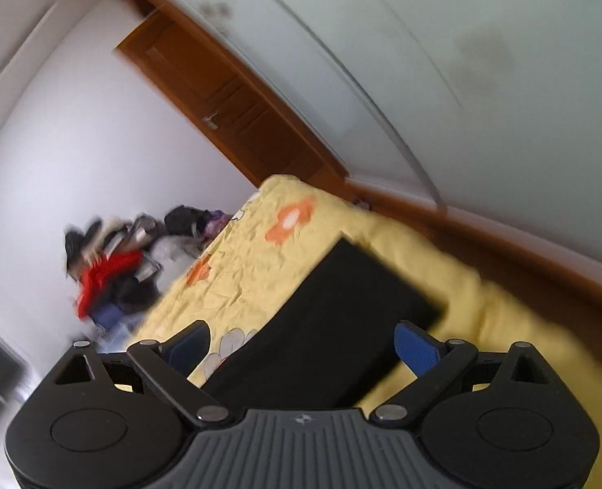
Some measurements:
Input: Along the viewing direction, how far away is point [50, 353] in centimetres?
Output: 219.2 centimetres.
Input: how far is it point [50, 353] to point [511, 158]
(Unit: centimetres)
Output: 364.8 centimetres.
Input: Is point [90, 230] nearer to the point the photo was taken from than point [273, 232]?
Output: No.
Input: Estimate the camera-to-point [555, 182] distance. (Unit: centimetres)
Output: 36.3 centimetres.
